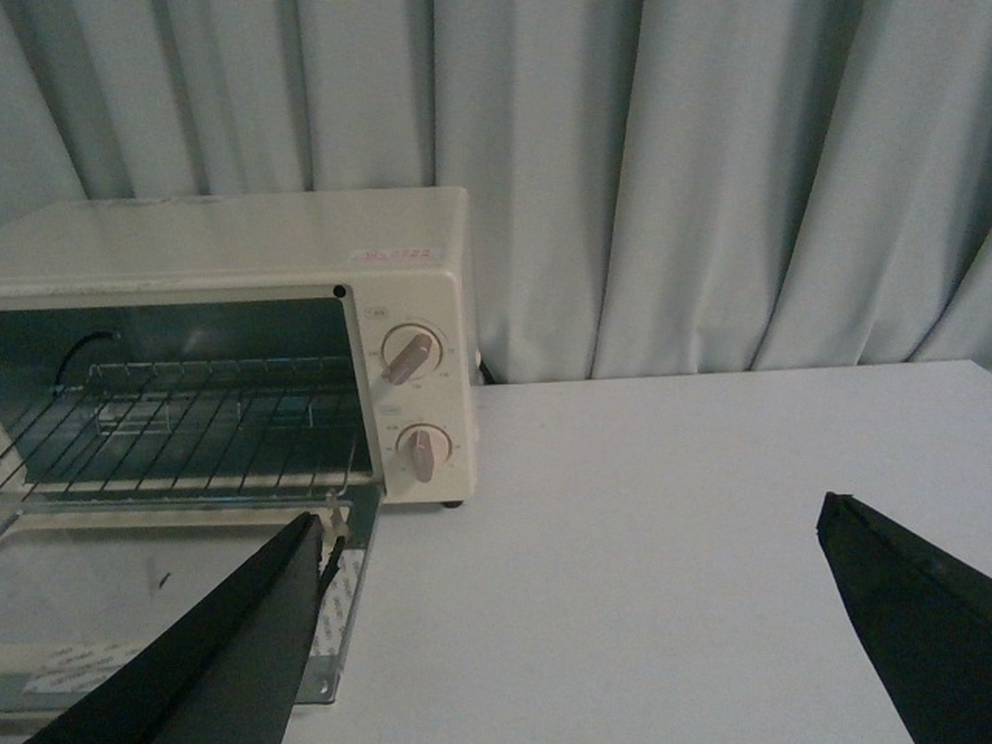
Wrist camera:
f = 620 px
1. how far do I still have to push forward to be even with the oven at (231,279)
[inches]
10.5in
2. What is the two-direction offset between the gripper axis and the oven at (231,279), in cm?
Left 16.5cm; down 6.1cm
